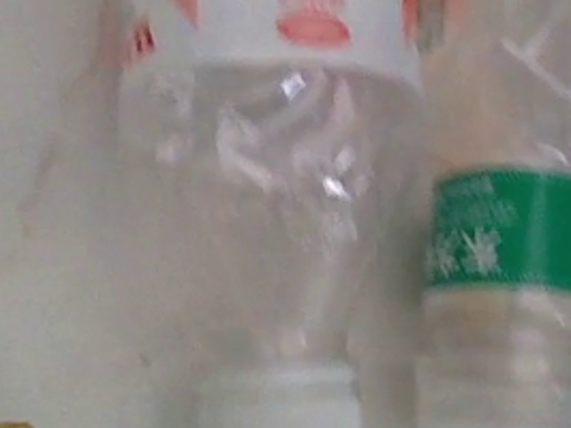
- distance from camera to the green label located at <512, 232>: 7 in.
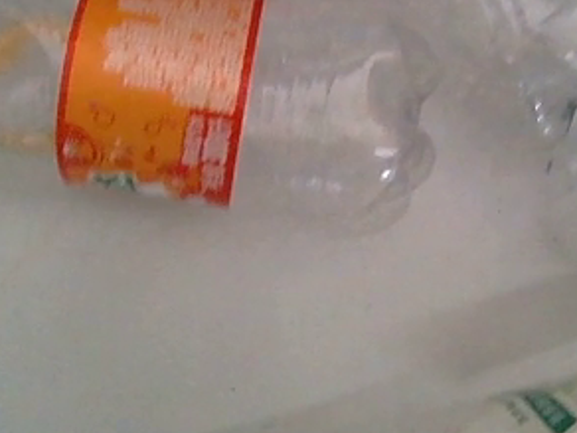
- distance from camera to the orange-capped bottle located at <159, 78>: 7 in.
